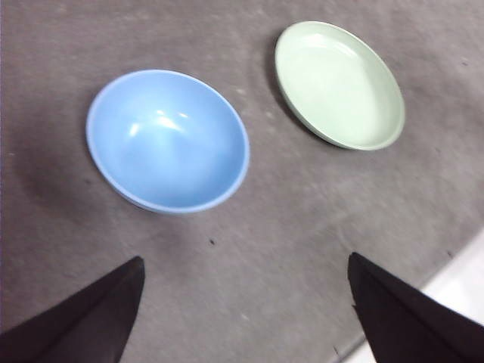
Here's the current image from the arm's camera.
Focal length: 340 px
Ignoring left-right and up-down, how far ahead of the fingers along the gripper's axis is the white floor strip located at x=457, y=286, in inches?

10.0 in

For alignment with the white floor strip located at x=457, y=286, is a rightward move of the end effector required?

Yep

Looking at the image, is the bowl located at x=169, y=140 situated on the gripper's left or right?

Left

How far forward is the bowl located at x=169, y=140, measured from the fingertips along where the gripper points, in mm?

232 mm

